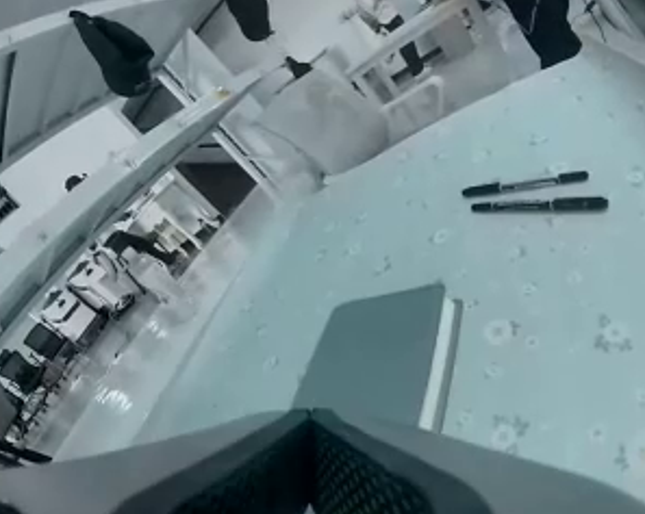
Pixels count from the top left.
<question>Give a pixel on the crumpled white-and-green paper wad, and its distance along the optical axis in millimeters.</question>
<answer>Not visible.</answer>
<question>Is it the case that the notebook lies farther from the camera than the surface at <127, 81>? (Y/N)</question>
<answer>N.</answer>
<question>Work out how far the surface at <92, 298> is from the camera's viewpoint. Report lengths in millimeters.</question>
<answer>4892 millimeters.</answer>
